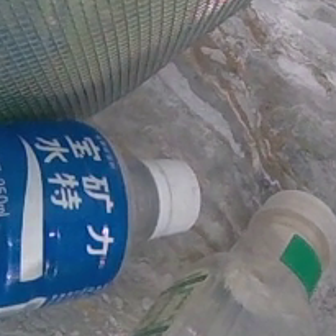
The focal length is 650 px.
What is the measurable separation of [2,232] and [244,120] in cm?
18.3

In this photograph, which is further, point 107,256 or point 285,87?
point 285,87

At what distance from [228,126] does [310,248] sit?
8.6cm

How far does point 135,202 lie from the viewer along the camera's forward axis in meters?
0.232

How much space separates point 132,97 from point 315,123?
0.122 meters

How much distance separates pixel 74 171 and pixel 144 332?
7.0 centimetres

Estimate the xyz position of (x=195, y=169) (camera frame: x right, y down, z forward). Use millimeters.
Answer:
(14, 1, 312)

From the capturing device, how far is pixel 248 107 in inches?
13.59

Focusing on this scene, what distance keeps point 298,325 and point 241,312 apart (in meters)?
0.028

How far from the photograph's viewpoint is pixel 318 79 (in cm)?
38.4

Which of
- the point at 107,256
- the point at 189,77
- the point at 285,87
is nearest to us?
the point at 107,256

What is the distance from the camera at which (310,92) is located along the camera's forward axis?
376mm

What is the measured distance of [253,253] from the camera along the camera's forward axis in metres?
0.265

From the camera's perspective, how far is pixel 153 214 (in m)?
0.236

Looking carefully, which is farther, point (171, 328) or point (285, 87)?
point (285, 87)

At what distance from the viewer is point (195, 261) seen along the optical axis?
0.294 meters

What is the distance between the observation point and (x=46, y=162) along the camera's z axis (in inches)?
7.82

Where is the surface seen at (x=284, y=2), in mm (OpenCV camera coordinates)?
(72, -102, 392)

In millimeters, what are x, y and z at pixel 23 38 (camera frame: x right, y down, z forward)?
(-38, -34, 172)

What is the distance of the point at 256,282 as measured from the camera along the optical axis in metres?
0.245

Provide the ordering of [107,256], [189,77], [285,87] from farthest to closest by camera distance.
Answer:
[285,87], [189,77], [107,256]

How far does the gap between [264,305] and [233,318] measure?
0.017 meters
